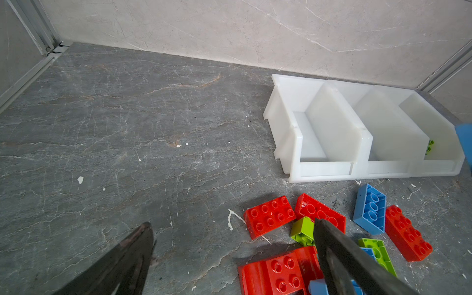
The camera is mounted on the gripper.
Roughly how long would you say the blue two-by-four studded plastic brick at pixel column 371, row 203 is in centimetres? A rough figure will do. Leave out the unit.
7
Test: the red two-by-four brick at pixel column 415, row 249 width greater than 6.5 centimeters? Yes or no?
no
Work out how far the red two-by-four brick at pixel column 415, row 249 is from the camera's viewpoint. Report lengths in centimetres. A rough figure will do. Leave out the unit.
23
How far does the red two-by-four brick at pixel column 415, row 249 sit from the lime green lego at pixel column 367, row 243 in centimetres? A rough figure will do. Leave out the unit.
7
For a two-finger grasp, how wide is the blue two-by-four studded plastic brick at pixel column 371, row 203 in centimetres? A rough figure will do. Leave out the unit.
4
